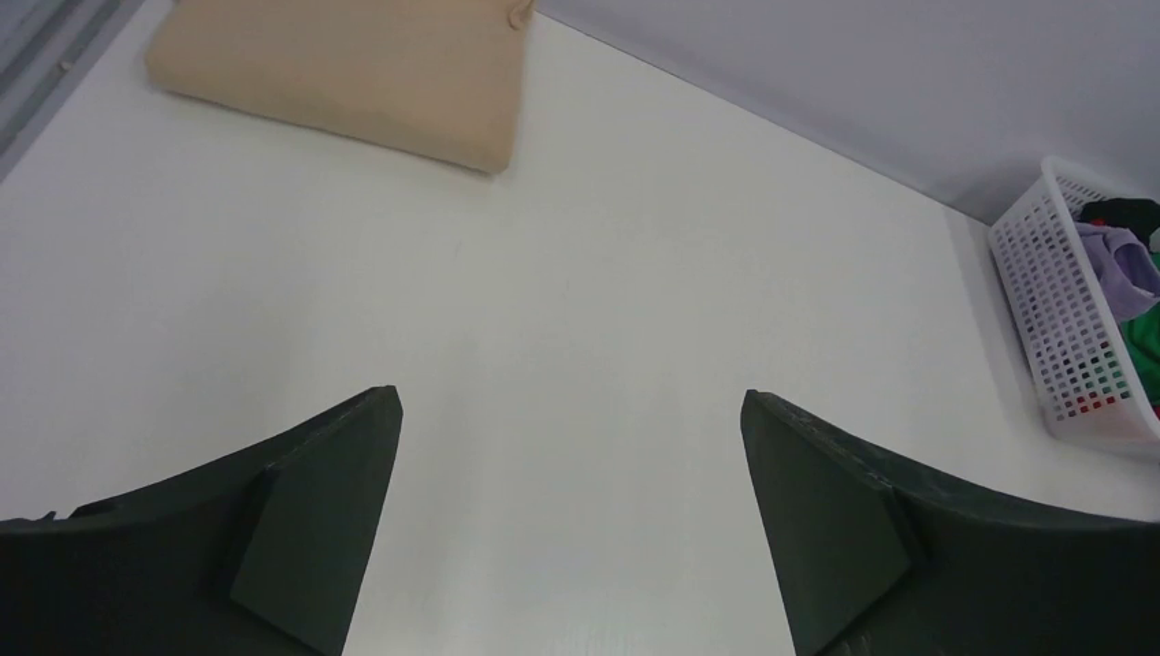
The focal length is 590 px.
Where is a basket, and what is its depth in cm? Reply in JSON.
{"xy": [1093, 402], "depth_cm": 58.1}
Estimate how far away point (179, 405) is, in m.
0.322
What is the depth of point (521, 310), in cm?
43.2
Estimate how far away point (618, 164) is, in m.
0.534
